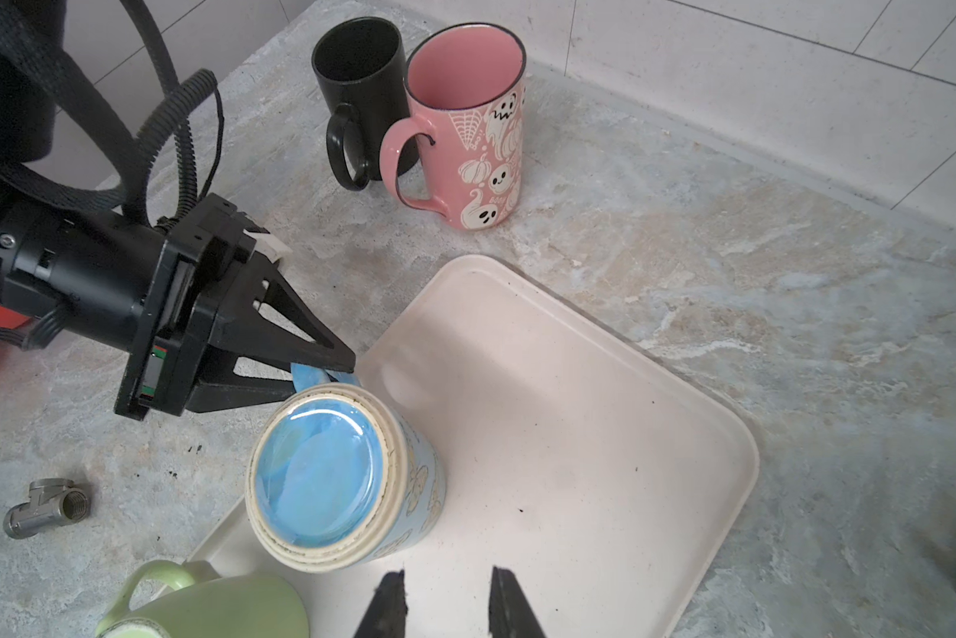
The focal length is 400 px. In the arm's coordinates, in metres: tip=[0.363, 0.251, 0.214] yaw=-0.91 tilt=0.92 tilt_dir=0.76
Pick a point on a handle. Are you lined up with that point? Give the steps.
Handle: at (161, 570)
Where the gripper would land if it went straight down: (481, 581)
Error right in the picture: about -0.211 m
Error up in the picture: about 0.010 m
Picture right, in the arm's axes = (cos(yaw), sin(yaw)) = (cos(-0.91), sin(-0.91)) = (0.614, -0.790)
Picture up, in the arm's axes = (-sin(yaw), cos(yaw)) = (0.790, 0.614)
Move = error right * picture right + error up * picture up = -0.211 * (0.614, -0.790) + 0.010 * (0.790, 0.614) = (-0.122, 0.173) m
Goal = tip + move = (0.363, 0.251) + (-0.122, 0.173) = (0.241, 0.424) m
Length of the move = sqrt((-0.122)^2 + 0.173^2) = 0.212 m
Lined up (within 0.02 m)? 0.212 >= 0.02, so no
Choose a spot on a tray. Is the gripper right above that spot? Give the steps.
Tray: at (602, 466)
Where the gripper would land if it went straight down: (481, 581)
Error right in the picture: about 0.089 m
Error up in the picture: about 0.067 m
Picture right, in the arm's axes = (cos(yaw), sin(yaw)) = (cos(-0.91), sin(-0.91)) = (0.614, -0.790)
Picture up, in the arm's axes = (-sin(yaw), cos(yaw)) = (0.790, 0.614)
Move = error right * picture right + error up * picture up = 0.089 * (0.614, -0.790) + 0.067 * (0.790, 0.614) = (0.108, -0.029) m
Goal = tip + move = (0.363, 0.251) + (0.108, -0.029) = (0.471, 0.222) m
Length of the move = sqrt(0.108^2 + (-0.029)^2) = 0.112 m
Lined up (within 0.02 m)? 0.112 >= 0.02, so no
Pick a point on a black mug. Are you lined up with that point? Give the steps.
Black mug: at (358, 52)
Where the gripper would land if it went straight down: (481, 581)
Error right in the picture: about -0.089 m
Error up in the picture: about 0.414 m
Picture right, in the arm's axes = (cos(yaw), sin(yaw)) = (cos(-0.91), sin(-0.91)) = (0.614, -0.790)
Picture up, in the arm's axes = (-sin(yaw), cos(yaw)) = (0.790, 0.614)
Move = error right * picture right + error up * picture up = -0.089 * (0.614, -0.790) + 0.414 * (0.790, 0.614) = (0.272, 0.325) m
Goal = tip + move = (0.363, 0.251) + (0.272, 0.325) = (0.635, 0.576) m
Length of the move = sqrt(0.272^2 + 0.325^2) = 0.424 m
Lined up (within 0.02 m)? 0.424 >= 0.02, so no
